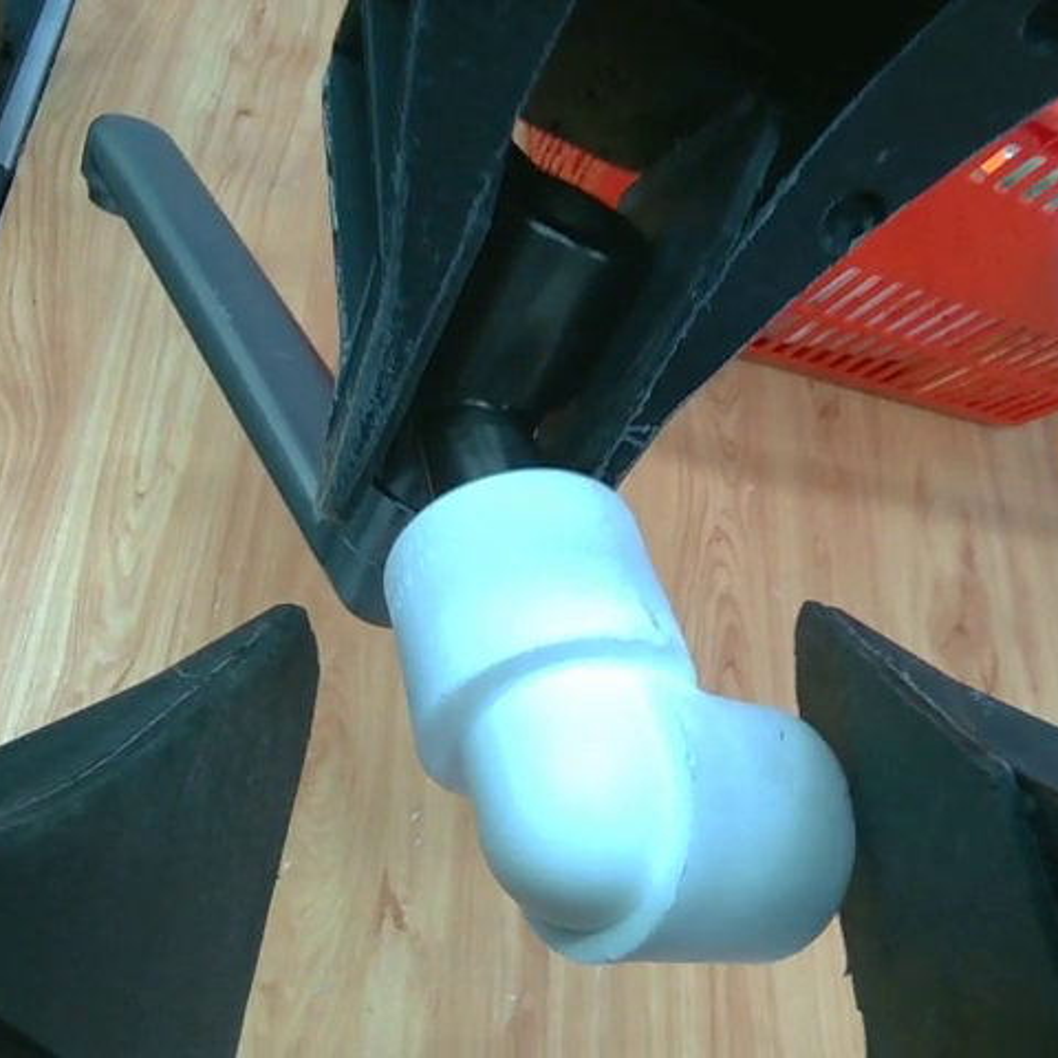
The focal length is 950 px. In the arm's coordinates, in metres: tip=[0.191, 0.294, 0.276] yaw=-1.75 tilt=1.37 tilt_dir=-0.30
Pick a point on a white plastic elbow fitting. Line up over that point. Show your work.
White plastic elbow fitting: pixel (657, 792)
Where the gripper would land: (517, 637)
Gap right in the image ≈ -0.004 m
Gap up in the image ≈ -0.031 m
Image right, in the arm's axes = (cos(yaw), sin(yaw)) = (cos(-1.75), sin(-1.75)) = (-0.178, -0.984)
Image up, in the arm's axes = (-sin(yaw), cos(yaw)) = (0.984, -0.178)
Move = gap right × image right + gap up × image up = -0.004 × (-0.178, -0.984) + (-0.031) × (0.984, -0.178) = (-0.030, 0.009) m
Target = tip + move = (0.191, 0.294) + (-0.030, 0.009) = (0.161, 0.303) m
Length of the move = √((-0.030)² + 0.009²) = 0.031 m
Lined up to begin with (within 0.02 m)? 0.031 ≥ 0.02, so no
